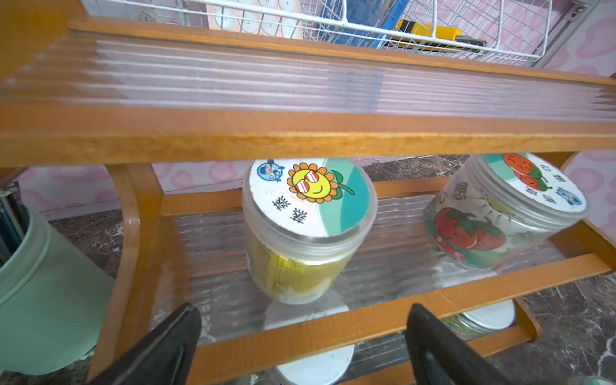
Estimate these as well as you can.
On the wrist cam picture, the sunflower-lidded jar located at (309, 201) is away from where the fingers aim, vertically, by 3 centimetres up.
Along where the gripper points, the separation between its tips and the sunflower-lidded jar located at (309, 201) is 4 centimetres.
